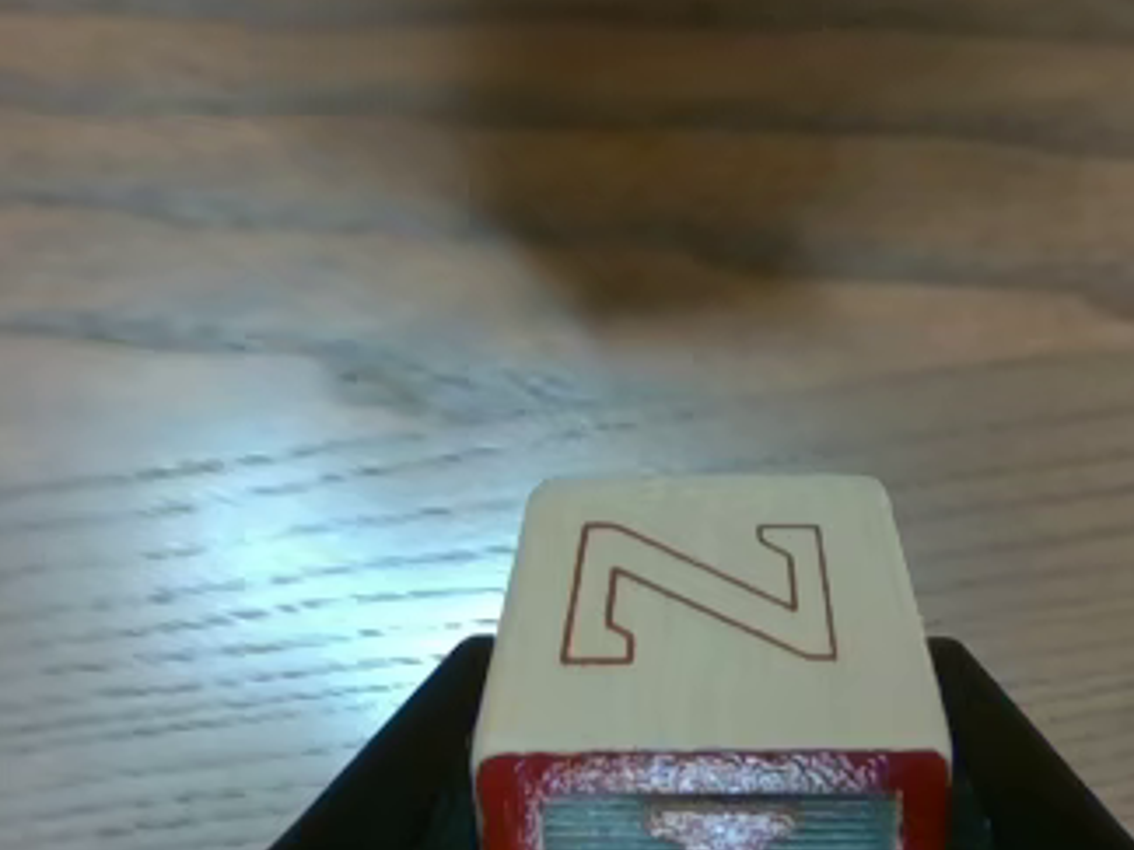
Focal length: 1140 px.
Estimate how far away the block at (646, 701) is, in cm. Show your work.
Actual span ~ 3.0 cm
Endpoints: (484, 701), (939, 701)
Apparent span = 939 - 484 = 455 px
Distance from the camera = focal length * actual span / apparent span = 1140 * 3.0 / 455 = 7.5 cm
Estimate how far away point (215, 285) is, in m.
0.129
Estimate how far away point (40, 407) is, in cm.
13.1
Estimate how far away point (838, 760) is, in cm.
7.0
